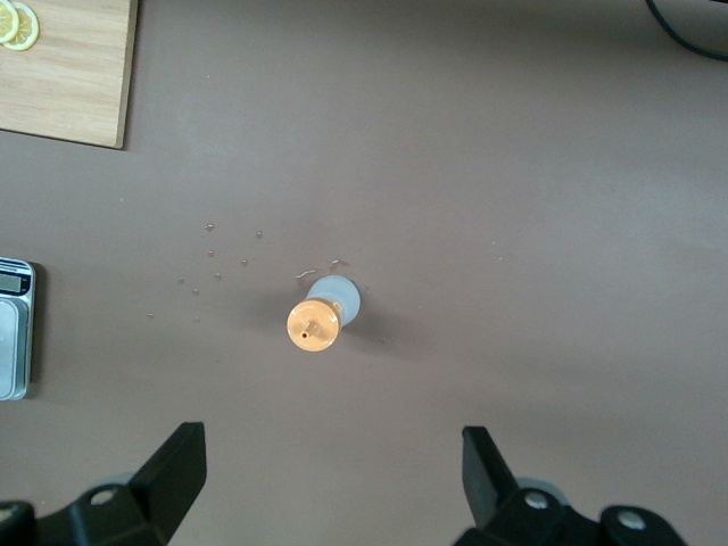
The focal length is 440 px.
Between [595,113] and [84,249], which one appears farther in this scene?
[84,249]

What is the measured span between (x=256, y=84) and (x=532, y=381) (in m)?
0.55

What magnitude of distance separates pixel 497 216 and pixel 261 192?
318 mm

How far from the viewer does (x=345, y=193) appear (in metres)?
0.59

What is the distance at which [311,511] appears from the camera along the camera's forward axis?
642mm

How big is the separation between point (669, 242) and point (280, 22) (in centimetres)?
58.4

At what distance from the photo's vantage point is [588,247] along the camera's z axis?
1.892 ft

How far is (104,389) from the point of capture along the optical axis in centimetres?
64.1

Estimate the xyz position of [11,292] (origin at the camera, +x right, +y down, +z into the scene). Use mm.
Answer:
(-498, 25, 611)

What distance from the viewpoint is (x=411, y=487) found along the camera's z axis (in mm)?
628

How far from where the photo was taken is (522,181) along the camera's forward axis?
573mm

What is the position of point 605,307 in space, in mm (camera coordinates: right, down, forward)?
(318, 44, 584)

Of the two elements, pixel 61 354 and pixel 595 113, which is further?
pixel 61 354

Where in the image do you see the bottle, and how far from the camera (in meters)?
(323, 313), 0.444 meters

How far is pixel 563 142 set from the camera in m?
0.56

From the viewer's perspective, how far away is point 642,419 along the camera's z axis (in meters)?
0.60

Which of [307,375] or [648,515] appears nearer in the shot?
[648,515]

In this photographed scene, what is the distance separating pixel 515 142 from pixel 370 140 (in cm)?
18.9
